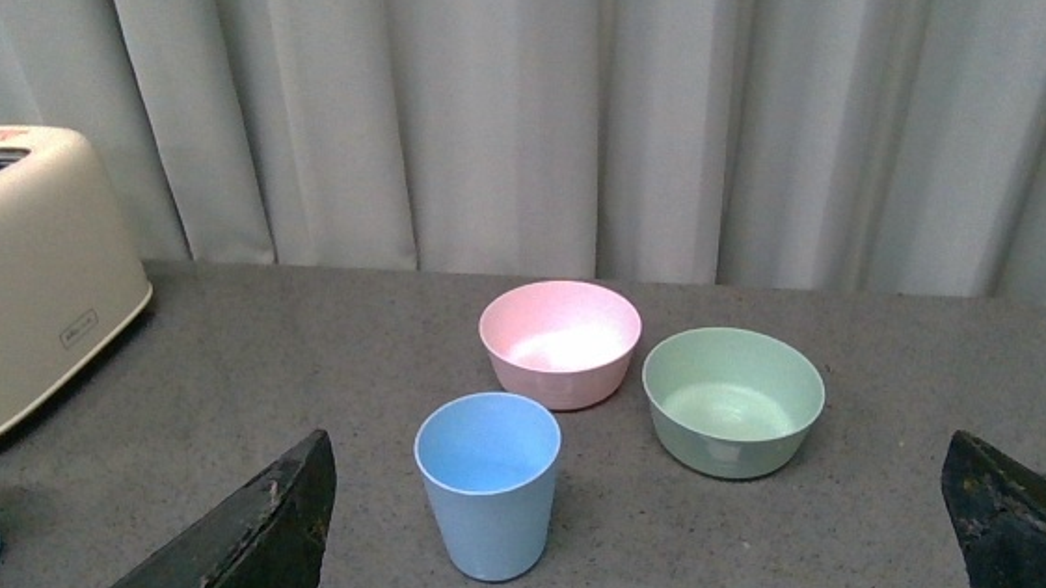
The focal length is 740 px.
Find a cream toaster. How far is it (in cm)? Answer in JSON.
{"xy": [41, 296], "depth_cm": 52.5}
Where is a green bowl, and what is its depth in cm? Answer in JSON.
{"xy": [730, 397], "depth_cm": 53.7}
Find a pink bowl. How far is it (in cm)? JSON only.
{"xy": [559, 341], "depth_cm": 60.0}
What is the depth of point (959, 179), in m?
0.637
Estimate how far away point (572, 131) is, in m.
0.623
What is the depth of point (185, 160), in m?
0.651
